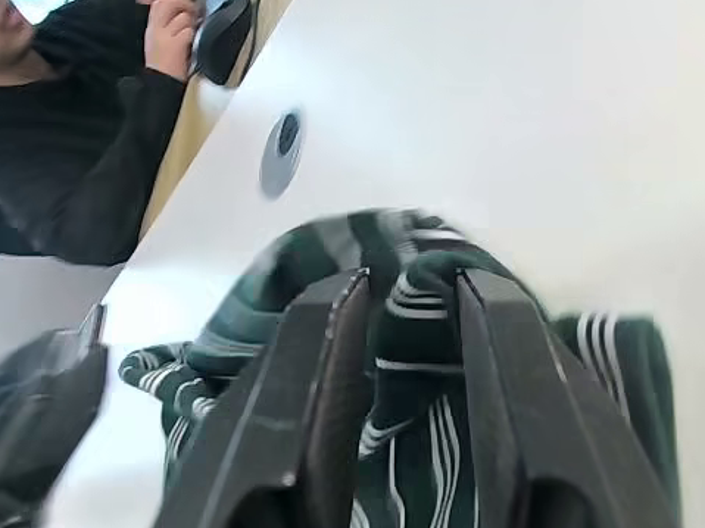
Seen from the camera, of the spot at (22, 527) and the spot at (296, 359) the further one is the spot at (22, 527).
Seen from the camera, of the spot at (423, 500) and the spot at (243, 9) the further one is the spot at (243, 9).
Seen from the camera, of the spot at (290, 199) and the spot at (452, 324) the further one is the spot at (290, 199).
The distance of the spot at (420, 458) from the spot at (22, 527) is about 16cm.
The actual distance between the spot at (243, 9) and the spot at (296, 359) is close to 46cm.
